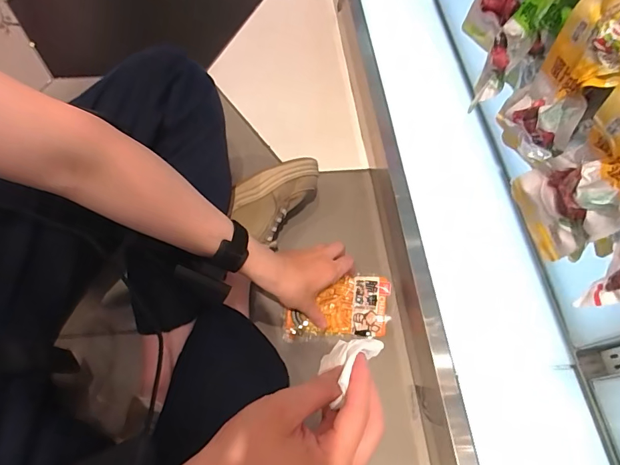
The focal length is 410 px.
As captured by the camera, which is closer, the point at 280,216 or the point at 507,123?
the point at 507,123

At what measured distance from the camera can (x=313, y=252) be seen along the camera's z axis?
54.7 centimetres

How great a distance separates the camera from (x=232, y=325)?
19.76 inches

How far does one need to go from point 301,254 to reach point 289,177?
0.404 feet

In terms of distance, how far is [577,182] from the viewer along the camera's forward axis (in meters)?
0.36

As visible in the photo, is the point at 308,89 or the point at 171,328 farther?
the point at 308,89

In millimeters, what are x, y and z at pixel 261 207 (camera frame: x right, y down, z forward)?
(-71, -36, 585)

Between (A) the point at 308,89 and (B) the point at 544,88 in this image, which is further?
(A) the point at 308,89

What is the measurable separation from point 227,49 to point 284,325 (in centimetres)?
62.3

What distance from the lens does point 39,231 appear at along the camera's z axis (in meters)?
0.43

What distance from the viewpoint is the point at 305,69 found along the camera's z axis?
872 millimetres

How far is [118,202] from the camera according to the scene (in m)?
0.37

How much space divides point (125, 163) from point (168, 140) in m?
0.11

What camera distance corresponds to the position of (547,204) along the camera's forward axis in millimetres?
396

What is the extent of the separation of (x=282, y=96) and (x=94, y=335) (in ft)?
1.95

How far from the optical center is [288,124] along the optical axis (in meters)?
0.86

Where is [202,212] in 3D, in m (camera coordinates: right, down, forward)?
(-0.112, -0.021, 0.413)

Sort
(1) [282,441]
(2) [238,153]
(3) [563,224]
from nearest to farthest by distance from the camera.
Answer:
(1) [282,441], (3) [563,224], (2) [238,153]

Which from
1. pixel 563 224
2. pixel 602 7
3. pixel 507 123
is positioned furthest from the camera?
pixel 507 123

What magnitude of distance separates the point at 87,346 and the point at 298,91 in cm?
63.2

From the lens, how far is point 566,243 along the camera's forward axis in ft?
1.27

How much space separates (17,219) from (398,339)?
50.7 cm

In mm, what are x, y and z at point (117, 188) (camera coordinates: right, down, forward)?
(-176, -41, 360)
